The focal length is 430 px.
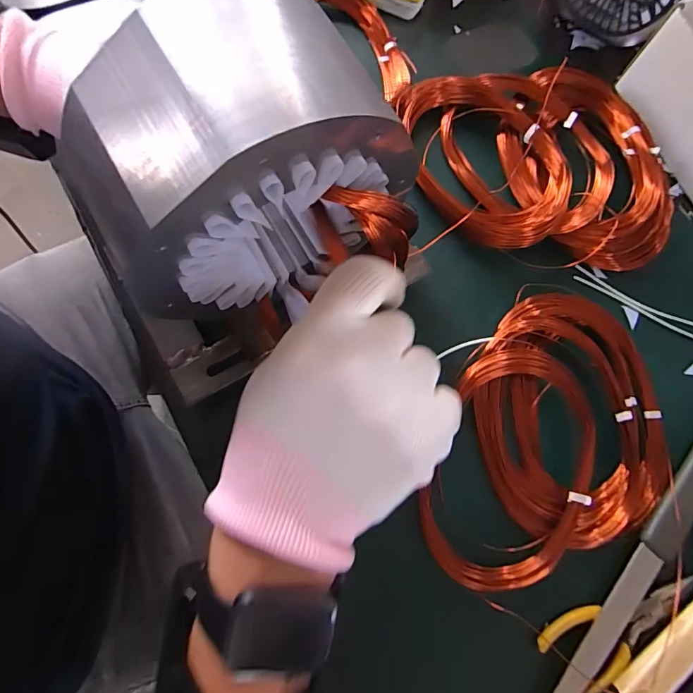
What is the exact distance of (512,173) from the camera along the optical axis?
392 mm

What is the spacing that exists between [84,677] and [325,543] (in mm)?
354

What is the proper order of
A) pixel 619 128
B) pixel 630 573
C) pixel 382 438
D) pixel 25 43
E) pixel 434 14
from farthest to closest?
pixel 434 14 → pixel 619 128 → pixel 630 573 → pixel 25 43 → pixel 382 438

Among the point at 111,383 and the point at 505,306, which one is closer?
the point at 505,306

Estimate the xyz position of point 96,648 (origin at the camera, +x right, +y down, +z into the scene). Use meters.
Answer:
(-0.216, 0.261, 0.378)

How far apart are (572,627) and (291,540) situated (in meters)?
0.23

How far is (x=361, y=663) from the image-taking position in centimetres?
34.0

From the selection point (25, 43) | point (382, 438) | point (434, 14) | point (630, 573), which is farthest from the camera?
point (434, 14)

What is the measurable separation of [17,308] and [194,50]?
41.4 cm

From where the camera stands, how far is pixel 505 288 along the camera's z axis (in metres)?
0.36

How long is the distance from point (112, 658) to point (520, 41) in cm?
68.2

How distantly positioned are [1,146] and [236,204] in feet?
0.95

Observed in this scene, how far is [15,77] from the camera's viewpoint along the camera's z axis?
0.26 meters

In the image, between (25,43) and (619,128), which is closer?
(25,43)

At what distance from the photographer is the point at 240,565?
0.606ft

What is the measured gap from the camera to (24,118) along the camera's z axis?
0.27 meters

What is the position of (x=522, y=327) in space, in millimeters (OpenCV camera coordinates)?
(135, -15, 330)

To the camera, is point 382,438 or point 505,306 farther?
point 505,306

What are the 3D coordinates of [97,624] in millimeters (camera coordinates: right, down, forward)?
(-211, 235, 371)

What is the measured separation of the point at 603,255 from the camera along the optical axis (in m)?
0.35

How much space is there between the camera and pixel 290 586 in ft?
0.59

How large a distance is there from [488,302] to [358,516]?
0.23m

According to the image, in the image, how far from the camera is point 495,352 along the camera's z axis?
0.32m
